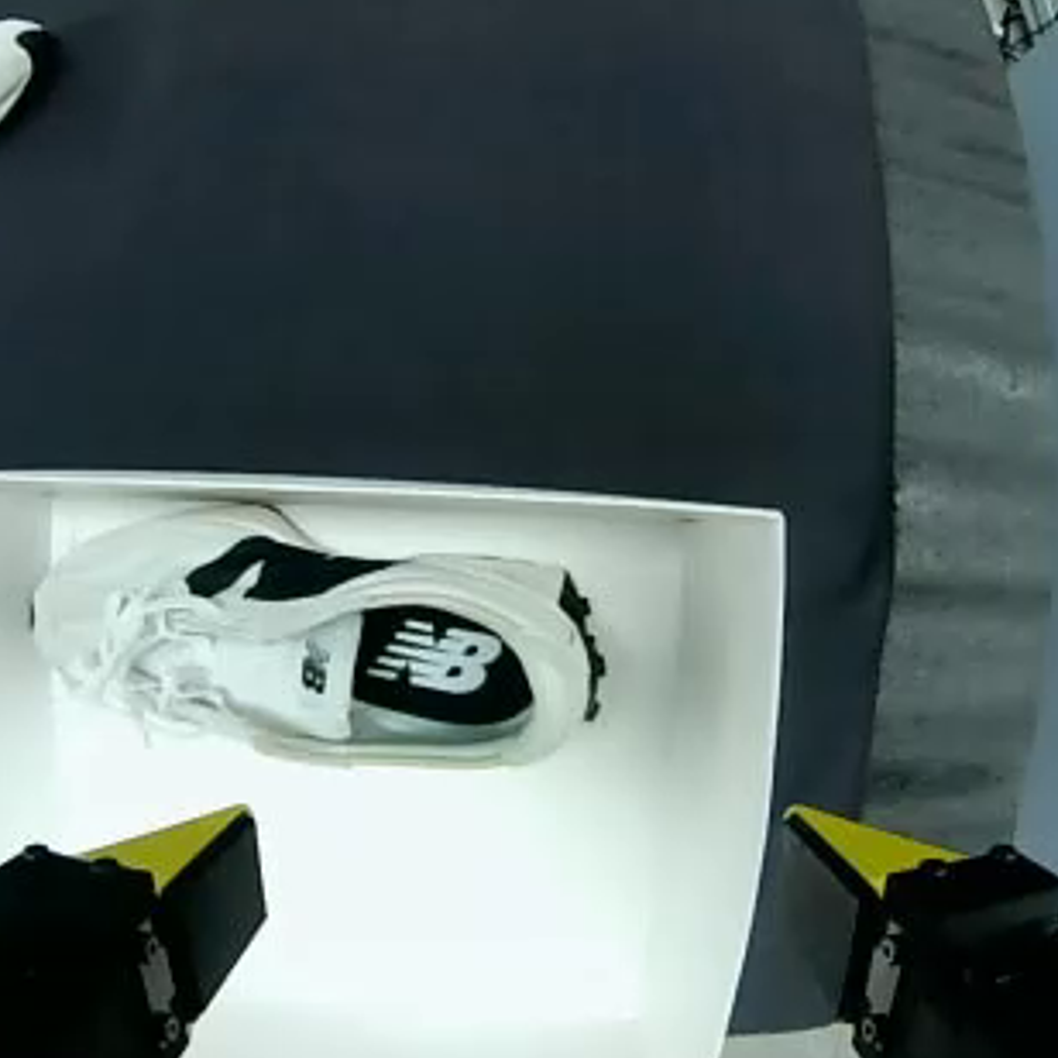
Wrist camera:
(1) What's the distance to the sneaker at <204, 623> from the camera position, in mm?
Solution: Approximately 291 millimeters
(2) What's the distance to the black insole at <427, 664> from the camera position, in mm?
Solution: Approximately 327 millimeters
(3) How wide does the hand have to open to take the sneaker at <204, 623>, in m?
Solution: Approximately 0.09 meters
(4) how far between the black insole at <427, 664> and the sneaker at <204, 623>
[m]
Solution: Approximately 0.10 meters
